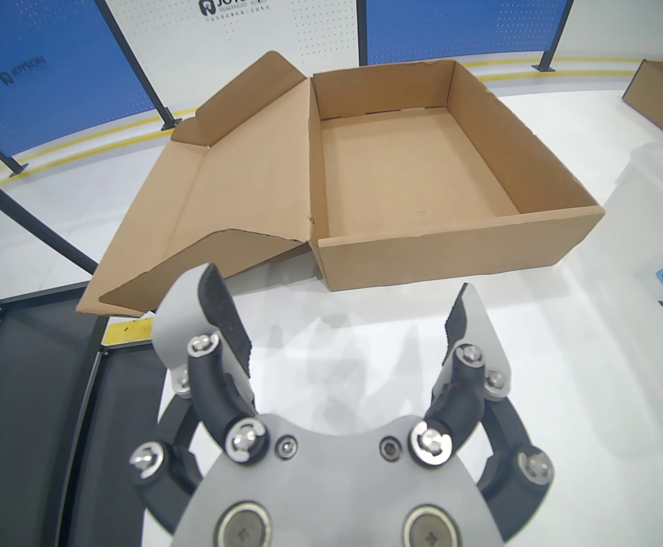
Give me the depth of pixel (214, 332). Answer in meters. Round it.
It's roughly 0.09 meters from the lens.

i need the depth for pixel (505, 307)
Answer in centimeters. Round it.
21 centimeters or so.

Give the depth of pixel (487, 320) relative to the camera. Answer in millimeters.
Approximately 98 millimeters.

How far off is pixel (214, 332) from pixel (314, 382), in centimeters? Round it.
Approximately 13 centimeters.

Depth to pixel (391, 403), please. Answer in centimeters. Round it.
Roughly 18 centimeters from the viewpoint.

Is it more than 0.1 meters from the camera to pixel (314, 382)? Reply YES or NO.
YES

